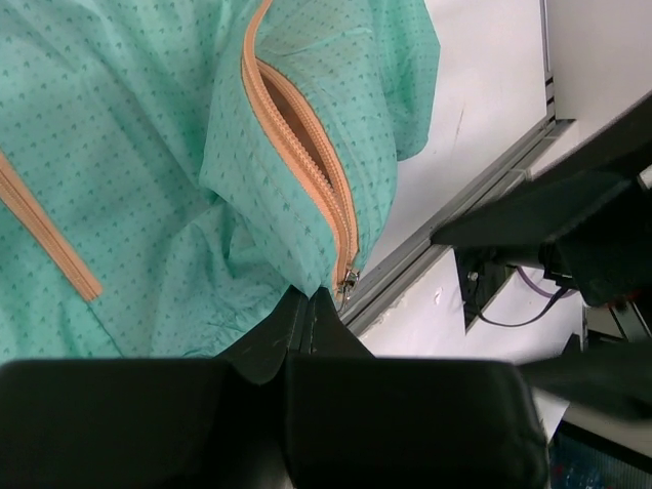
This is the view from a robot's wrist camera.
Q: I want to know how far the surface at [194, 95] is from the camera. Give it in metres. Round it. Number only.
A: 0.22
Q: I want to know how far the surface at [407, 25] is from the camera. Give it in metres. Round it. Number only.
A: 0.31
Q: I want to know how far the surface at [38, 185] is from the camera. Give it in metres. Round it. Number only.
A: 0.18
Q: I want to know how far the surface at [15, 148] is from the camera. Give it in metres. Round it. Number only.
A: 0.18
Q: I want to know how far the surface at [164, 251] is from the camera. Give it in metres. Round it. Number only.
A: 0.22
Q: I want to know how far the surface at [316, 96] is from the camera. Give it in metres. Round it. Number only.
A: 0.17
